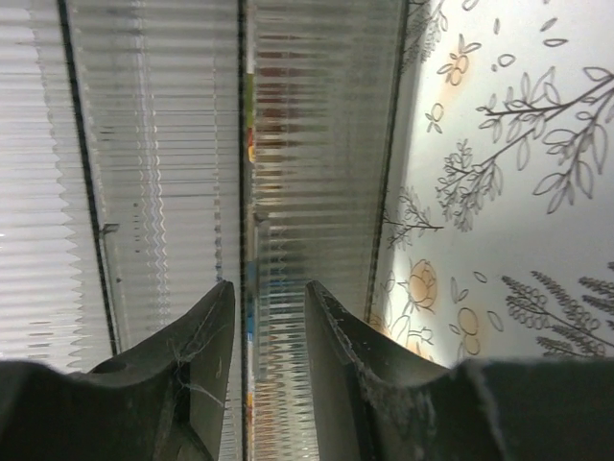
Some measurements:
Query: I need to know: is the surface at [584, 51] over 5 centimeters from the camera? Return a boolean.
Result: True
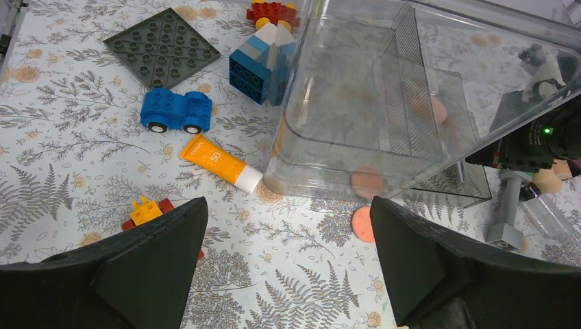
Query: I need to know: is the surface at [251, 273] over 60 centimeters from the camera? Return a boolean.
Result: False
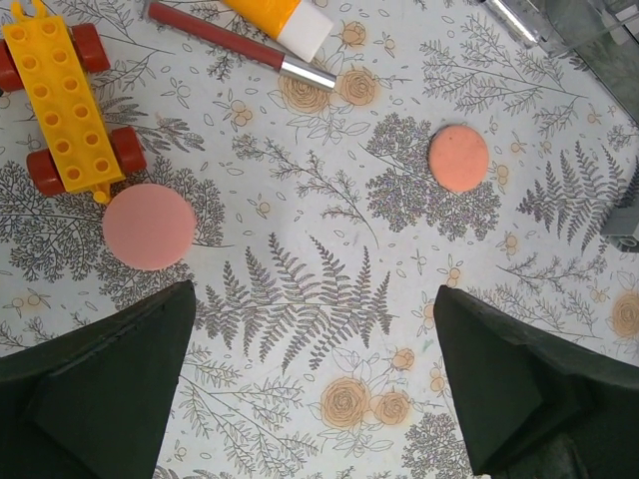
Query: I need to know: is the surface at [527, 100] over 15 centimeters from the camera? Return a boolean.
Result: True
